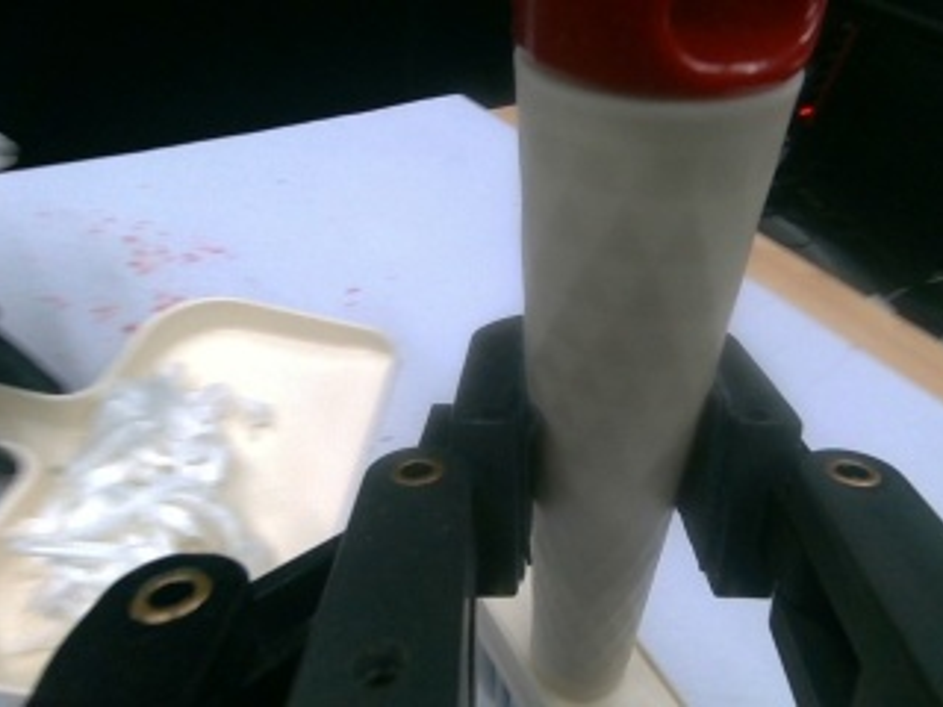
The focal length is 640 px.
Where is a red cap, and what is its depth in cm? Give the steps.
Location: (667, 39)
Edge pixels: (526, 50), (811, 50)
Apparent span = 811 − 526 = 285 px
Real span ≈ 2.4 cm
Depth = focal length × real span ÷ apparent span = 640 × 2.4 ÷ 285 = 5.4 cm
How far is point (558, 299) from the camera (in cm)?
7.0
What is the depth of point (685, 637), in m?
0.240
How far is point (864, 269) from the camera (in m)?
1.805
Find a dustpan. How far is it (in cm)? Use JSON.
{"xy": [260, 366], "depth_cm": 29.7}
